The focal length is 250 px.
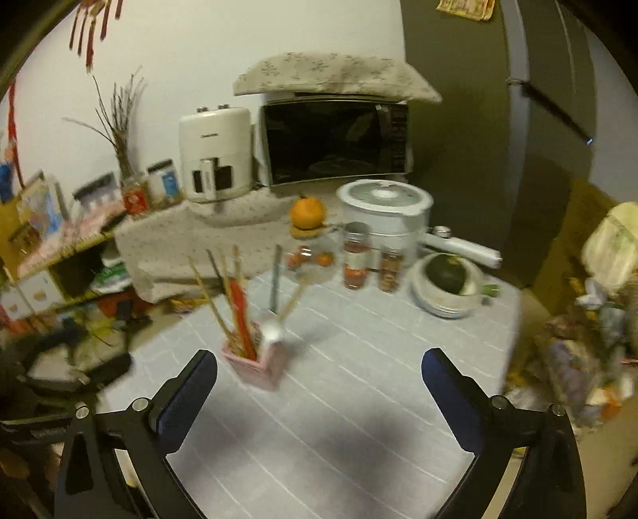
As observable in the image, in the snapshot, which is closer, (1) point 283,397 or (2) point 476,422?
(2) point 476,422

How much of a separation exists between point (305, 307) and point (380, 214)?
0.828 ft

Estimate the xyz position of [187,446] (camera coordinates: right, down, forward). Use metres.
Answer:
(-0.212, 0.264, 0.282)

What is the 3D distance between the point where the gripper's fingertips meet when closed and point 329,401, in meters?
0.275

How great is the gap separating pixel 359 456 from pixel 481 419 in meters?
0.302

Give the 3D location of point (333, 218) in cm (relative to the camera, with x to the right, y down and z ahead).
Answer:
(4.1, -20.2, 78.0)

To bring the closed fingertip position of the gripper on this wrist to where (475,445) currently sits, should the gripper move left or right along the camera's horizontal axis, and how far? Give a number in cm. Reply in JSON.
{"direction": "right", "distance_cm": 5.1}

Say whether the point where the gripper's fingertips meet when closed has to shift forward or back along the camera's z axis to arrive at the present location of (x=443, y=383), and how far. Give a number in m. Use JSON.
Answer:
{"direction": "back", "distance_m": 0.043}

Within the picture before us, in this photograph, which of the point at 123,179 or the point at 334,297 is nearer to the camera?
the point at 334,297

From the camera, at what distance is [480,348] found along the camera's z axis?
0.399 metres

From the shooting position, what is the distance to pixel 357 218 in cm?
52.9

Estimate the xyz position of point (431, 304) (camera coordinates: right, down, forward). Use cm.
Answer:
(22.3, 4.9, 45.9)

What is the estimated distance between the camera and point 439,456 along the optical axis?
26.2 cm

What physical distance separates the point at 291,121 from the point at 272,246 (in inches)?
15.59

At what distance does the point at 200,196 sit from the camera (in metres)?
0.651

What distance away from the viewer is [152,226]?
63.4 centimetres

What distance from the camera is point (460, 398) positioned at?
0.236 ft

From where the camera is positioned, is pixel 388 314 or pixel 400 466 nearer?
pixel 400 466

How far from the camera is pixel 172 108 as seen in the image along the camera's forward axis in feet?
2.065

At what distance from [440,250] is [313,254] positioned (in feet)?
1.053

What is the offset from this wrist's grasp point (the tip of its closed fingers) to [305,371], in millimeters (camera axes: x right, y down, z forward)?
(-27, 120, 272)

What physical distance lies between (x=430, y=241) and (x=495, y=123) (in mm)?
434

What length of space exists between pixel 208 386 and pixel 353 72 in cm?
72.3

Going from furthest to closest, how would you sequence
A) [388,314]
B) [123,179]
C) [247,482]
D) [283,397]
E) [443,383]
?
[123,179]
[388,314]
[283,397]
[247,482]
[443,383]

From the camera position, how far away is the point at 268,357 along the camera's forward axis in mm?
321

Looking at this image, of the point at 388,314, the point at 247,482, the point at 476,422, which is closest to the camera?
the point at 476,422

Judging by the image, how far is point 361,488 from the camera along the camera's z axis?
0.791 ft
